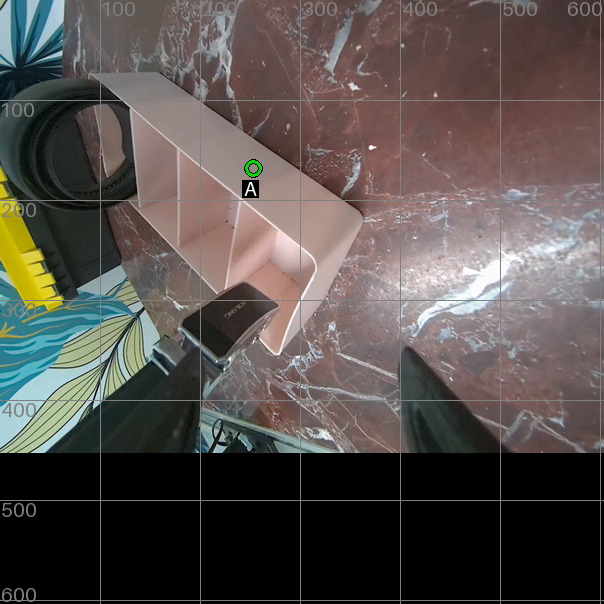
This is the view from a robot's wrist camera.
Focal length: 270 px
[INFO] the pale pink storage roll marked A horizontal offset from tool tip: Left by 3.8 centimeters.
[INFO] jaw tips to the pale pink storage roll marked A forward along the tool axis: 14.6 centimeters.
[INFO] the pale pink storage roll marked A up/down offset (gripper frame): Up by 1.5 centimeters.
